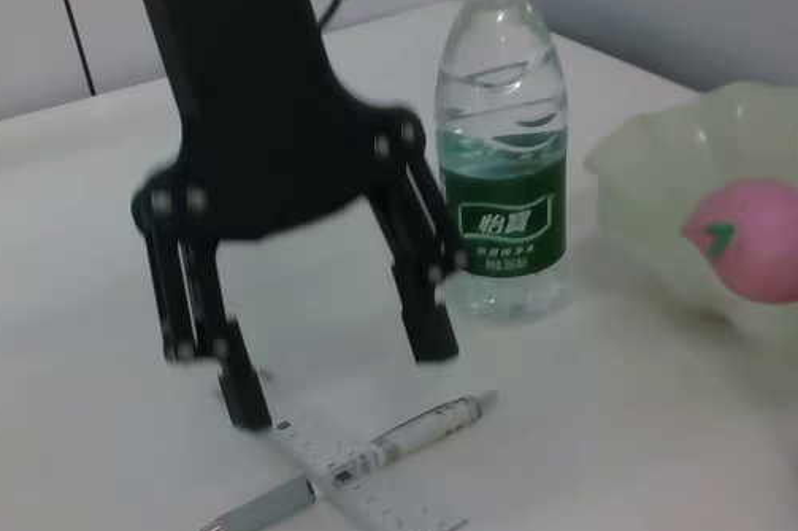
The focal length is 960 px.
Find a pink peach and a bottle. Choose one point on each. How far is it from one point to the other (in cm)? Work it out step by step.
Pink peach: pixel (746, 235), depth ≈ 42.4 cm
Bottle: pixel (503, 165), depth ≈ 43.2 cm
Gap in the image plane ≈ 10.9 cm
Depth gap = 43.2 - 42.4 = 0.8 cm
Straight-line distance = √(gap in the image plane² + depth gap²) = √(10.9² + 0.8²) = 10.9 cm
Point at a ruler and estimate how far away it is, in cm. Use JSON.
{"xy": [397, 515], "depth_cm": 36.8}
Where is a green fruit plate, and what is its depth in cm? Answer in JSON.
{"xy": [651, 173], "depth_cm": 51.2}
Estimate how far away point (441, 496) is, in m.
0.39
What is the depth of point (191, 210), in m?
0.30
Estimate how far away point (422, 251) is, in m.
0.33
